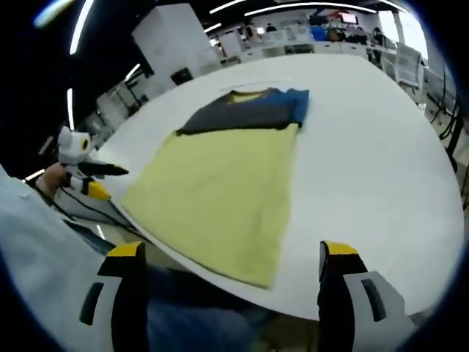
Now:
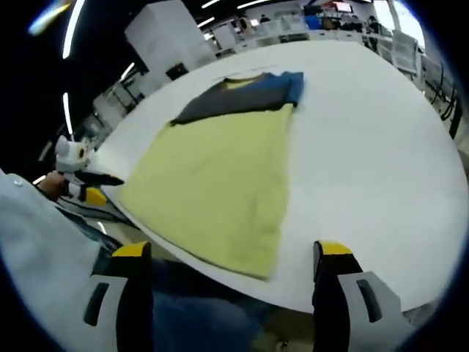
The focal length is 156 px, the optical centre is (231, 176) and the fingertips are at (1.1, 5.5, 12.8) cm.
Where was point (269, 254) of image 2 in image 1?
[272, 264]
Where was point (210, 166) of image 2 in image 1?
[217, 181]
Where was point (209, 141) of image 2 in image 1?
[216, 155]
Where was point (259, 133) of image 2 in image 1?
[265, 152]
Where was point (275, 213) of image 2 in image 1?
[278, 227]
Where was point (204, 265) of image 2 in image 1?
[210, 274]
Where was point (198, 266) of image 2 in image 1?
[205, 275]
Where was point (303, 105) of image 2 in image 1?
[308, 125]
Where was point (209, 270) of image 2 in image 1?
[215, 279]
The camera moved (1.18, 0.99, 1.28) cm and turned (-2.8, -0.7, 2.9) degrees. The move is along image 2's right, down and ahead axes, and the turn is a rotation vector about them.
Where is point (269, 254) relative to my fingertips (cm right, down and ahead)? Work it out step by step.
In image 1: (272, 264)
Lens distortion: too large to triangulate
Depth ≈ 12.1 cm
Right of the camera ≈ 3.3 cm
Down from the camera ≈ 6.8 cm
Offset = (right, down, depth) - fingertips = (3.3, 6.8, 12.1) - (1.1, 5.5, 12.8) = (2.2, 1.3, -0.7) cm
Between the fingers? maybe
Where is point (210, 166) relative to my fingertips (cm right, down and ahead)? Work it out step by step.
In image 1: (217, 181)
Lens distortion: small
With the camera's turn undone = (217, 181) rotated by (2.8, 0.7, -2.9) degrees = (219, 174)
Shift in x = 219 - 210 = 9 px, too small to triangulate
Depth ≈ 22.4 cm
Right of the camera = (x - centre x) × depth / focal length = (210 - 231) × 22.4 / 156 = -3.0 cm
Down from the camera = (y - centre y) × depth / focal length = (166 - 176) × 22.4 / 156 = -1.4 cm
Offset = (right, down, depth) - fingertips = (-3.0, -1.4, 22.4) - (1.1, 5.5, 12.8) = (-4.1, -6.9, 9.6) cm
Between the fingers? no
